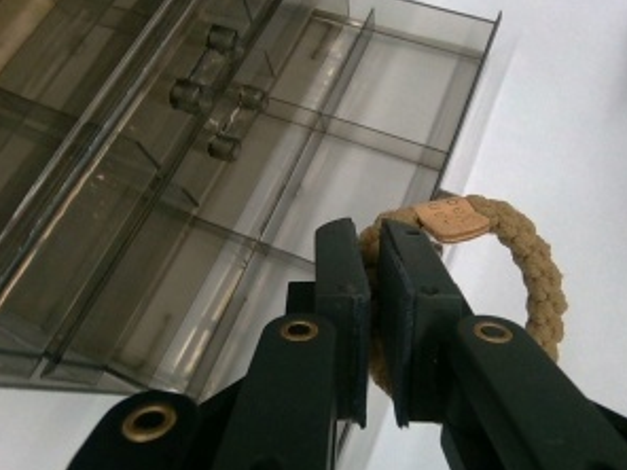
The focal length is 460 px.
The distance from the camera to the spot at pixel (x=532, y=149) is 23 centimetres.
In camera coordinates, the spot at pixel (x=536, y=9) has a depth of 26 centimetres.
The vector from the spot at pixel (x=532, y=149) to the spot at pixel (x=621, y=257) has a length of 7 centimetres.
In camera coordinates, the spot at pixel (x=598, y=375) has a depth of 19 centimetres.
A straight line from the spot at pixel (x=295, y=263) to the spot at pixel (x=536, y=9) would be 20 centimetres long.
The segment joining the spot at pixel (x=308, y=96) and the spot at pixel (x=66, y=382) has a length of 18 centimetres.
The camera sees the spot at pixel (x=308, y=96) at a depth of 26 centimetres.
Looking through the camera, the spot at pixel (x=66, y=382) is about 16 centimetres away.
